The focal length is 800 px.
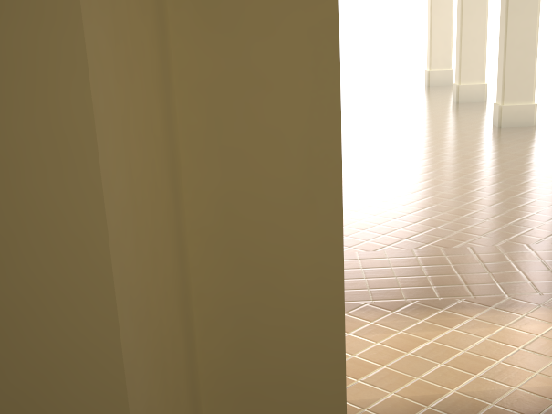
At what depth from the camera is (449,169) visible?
12.4 metres

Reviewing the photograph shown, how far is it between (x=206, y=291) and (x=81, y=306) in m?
1.06

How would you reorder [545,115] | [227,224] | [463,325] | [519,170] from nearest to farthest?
[227,224], [463,325], [519,170], [545,115]

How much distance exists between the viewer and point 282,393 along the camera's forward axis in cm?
244

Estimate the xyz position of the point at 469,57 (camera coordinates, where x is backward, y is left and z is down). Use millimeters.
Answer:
(-19327, -4584, -3517)

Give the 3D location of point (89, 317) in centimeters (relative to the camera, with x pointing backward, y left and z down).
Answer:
(-131, 31, 18)

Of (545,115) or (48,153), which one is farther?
(545,115)

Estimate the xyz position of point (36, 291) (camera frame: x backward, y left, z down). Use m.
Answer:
(-1.30, 0.39, 0.14)

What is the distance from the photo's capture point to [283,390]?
7.99 feet

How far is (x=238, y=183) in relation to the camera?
2.27 meters

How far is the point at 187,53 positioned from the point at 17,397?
113cm

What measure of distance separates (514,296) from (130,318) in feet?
20.3

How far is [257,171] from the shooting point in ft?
7.43

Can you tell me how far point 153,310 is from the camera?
1660 millimetres

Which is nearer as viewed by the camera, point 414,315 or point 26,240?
point 26,240

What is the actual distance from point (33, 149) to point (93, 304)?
266 mm

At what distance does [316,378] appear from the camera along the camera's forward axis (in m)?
2.42

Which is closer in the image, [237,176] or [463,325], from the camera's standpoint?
[237,176]

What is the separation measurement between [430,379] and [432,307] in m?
1.39

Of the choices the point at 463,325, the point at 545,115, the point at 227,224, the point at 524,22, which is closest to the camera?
the point at 227,224

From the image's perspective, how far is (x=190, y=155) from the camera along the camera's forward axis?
7.39ft

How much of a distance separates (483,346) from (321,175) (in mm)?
4258

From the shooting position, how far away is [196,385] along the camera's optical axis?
2333mm
